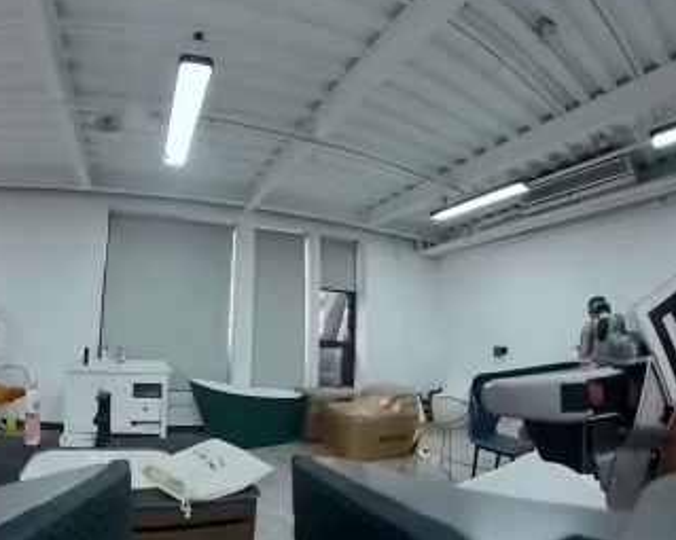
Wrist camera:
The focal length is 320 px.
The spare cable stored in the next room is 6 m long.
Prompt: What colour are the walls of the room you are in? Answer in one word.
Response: White

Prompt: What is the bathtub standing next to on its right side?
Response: It is standing next to cardboard boxes.

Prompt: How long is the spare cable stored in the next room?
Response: The spare cable is 6 m long.

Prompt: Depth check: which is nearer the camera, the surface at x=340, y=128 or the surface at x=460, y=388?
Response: the surface at x=340, y=128

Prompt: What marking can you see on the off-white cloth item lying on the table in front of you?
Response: It has dark lettering printed on it.

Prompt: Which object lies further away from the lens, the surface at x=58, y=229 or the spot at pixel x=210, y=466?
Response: the surface at x=58, y=229

